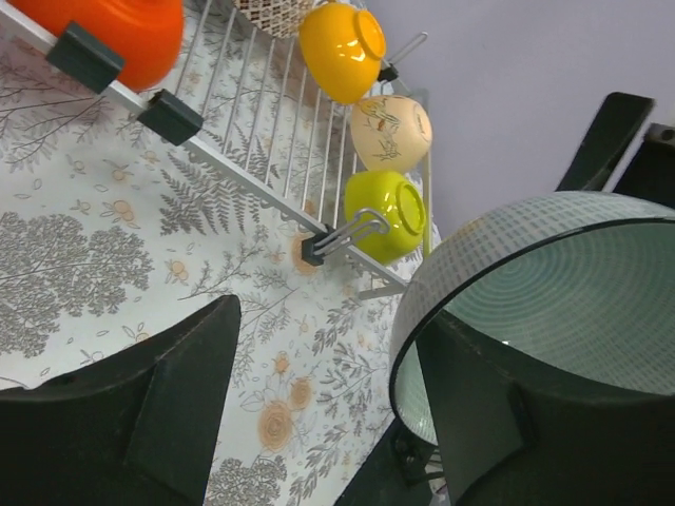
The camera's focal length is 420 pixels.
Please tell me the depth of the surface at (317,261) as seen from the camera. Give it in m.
0.374 m
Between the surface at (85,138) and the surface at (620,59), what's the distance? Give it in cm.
67.2 cm
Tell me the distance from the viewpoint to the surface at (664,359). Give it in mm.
147 mm
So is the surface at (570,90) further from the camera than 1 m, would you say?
No
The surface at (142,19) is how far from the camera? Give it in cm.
23.3 cm
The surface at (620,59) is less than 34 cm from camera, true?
No
